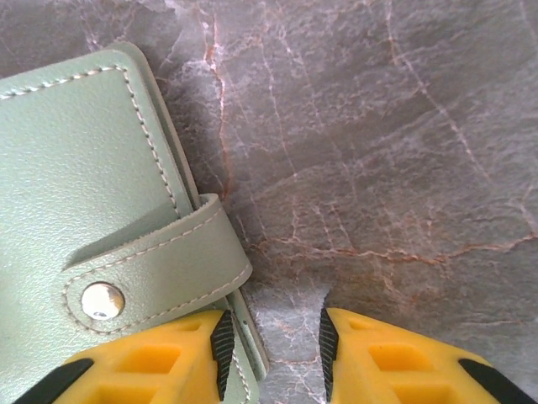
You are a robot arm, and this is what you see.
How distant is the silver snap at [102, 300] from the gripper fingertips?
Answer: 4.7 centimeters
